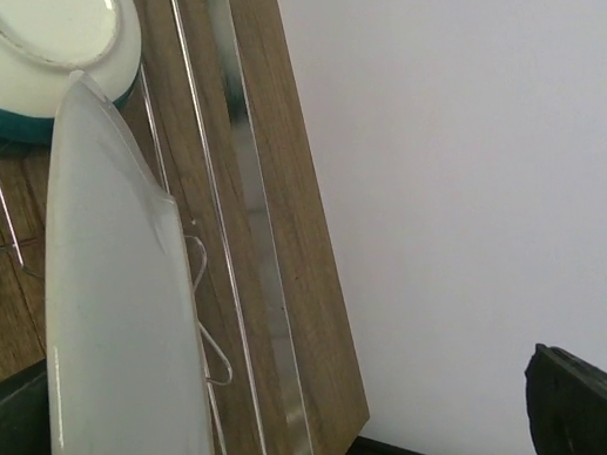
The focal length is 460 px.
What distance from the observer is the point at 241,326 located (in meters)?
0.378

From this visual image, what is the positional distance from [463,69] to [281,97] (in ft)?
0.537

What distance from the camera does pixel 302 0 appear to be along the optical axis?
1.354ft

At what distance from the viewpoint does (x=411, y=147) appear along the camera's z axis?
404 millimetres

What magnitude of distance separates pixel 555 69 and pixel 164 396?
0.341m

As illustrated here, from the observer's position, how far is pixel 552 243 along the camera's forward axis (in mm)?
365

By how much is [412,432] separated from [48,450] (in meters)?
0.504

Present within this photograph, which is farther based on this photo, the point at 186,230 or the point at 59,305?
the point at 186,230

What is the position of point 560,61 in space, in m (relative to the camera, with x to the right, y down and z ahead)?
(0.184, -0.119, 0.318)

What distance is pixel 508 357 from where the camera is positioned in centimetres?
42.0

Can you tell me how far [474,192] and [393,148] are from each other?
0.081m

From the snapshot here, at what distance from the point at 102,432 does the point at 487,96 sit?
355 millimetres

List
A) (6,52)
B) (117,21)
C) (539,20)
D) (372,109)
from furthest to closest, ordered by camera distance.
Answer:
(372,109) → (539,20) → (117,21) → (6,52)

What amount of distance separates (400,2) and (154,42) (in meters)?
0.199

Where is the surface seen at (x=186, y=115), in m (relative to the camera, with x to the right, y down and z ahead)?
(-0.087, -0.083, 0.336)

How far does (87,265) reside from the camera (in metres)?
0.088

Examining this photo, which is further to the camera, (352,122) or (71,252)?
(352,122)

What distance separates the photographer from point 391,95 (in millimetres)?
398

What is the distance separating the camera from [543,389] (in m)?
0.089

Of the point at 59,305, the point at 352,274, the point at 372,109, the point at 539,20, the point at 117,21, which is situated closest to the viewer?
the point at 59,305

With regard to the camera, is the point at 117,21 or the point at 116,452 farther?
the point at 117,21

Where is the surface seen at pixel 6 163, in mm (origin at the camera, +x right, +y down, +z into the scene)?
(-156, -34, 239)

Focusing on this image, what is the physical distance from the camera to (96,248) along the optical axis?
0.301 feet
